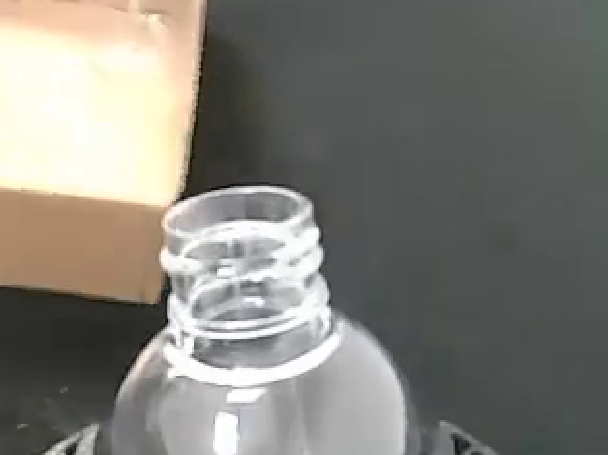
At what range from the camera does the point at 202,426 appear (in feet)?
0.349

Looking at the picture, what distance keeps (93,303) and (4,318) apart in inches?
1.07

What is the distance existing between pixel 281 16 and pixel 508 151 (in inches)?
4.01

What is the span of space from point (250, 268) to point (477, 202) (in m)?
0.220

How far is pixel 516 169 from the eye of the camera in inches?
12.84

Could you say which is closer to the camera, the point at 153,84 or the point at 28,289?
the point at 28,289

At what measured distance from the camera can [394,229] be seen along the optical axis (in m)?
0.302

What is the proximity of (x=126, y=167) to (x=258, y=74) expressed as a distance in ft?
0.213

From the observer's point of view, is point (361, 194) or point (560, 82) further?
point (560, 82)

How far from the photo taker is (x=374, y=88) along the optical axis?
33.8cm

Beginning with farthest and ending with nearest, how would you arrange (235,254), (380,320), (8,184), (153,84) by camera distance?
1. (153,84)
2. (380,320)
3. (8,184)
4. (235,254)

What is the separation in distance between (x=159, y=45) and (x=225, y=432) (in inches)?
9.93

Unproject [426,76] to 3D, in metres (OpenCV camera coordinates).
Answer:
(0.046, -0.057, 0.346)

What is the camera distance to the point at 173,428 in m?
0.108

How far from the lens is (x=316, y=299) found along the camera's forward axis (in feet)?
0.357

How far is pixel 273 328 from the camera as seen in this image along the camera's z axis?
10.6 centimetres

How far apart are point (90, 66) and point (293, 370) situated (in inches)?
9.61

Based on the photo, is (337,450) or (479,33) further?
(479,33)

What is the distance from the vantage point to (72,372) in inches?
9.93

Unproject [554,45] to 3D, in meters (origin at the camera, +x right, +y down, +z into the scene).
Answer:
(0.099, -0.071, 0.368)

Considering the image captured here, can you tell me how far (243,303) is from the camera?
0.105 metres

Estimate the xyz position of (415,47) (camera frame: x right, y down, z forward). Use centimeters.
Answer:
(4.3, -6.9, 35.4)

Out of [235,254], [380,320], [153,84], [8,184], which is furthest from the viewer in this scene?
[153,84]
